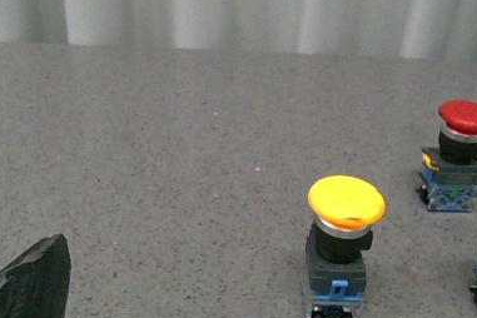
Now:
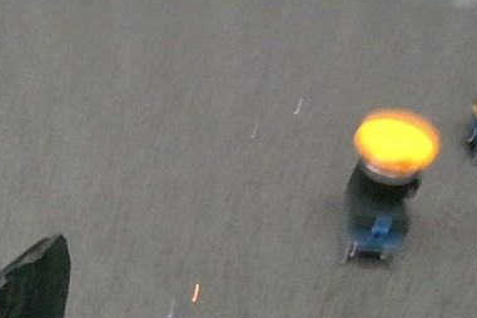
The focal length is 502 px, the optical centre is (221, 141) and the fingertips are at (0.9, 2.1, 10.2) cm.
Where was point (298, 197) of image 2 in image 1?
[262, 254]
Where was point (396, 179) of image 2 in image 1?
[351, 233]
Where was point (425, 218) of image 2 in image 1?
[385, 267]
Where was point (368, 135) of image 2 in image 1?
[319, 194]
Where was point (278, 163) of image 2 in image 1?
[241, 221]
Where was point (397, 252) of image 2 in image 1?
[360, 303]
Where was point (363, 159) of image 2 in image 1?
[318, 216]
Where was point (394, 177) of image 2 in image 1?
[350, 231]
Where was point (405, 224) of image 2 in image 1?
[364, 275]
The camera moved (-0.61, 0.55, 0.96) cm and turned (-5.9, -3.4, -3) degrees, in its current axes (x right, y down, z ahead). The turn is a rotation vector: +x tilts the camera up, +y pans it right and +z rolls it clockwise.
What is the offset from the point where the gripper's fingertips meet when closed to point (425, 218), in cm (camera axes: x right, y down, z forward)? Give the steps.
In image 1: (385, 267)
Lens distortion: small
Without the rotation = (385, 267) rotated by (5.9, 3.4, 3) degrees = (409, 224)
Parallax in x = 409 - 425 = -16 px
Pixels from centre = 409 - 221 = 188 px
Depth = (focal length * move right - pixels from centre * move ahead) / parallax = (502 * (-0.61) - 188 * 0.96) / (-16) = (-306.22 - 180.48) / (-16) = -486.7 / (-16) = 30.4 cm
Right of the camera = (x - centre x) * depth / focal length = (425 - 221) * 30.4 / 502 = 12.4 cm
Down from the camera = (y - centre y) * depth / focal length = (218 - 141) * 30.4 / 502 = 4.7 cm
Offset = (right, down, depth) - fingertips = (12.4, 4.7, 30.4) - (0.9, 2.1, 10.2) = (11.5, 2.6, 20.2) cm
Would closing now pinch that exact spot? no
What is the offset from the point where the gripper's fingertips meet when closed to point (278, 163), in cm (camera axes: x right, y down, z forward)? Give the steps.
In image 1: (241, 221)
Lens distortion: small
Without the rotation = (241, 221) rotated by (5.9, 3.4, 3) degrees = (268, 171)
Parallax in x = 268 - 278 = -10 px
Pixels from centre = 268 - 221 = 47 px
Depth = (focal length * move right - pixels from centre * move ahead) / parallax = (502 * (-0.61) - 47 * 0.96) / (-10) = (-306.22 - 45.12) / (-10) = -351.34 / (-10) = 35.1 cm
Right of the camera = (x - centre x) * depth / focal length = (278 - 221) * 35.1 / 502 = 4.0 cm
Down from the camera = (y - centre y) * depth / focal length = (163 - 141) * 35.1 / 502 = 1.5 cm
Offset = (right, down, depth) - fingertips = (4.0, 1.5, 35.1) - (0.9, 2.1, 10.2) = (3.1, -0.6, 24.9) cm
Would closing now pinch that exact spot? no
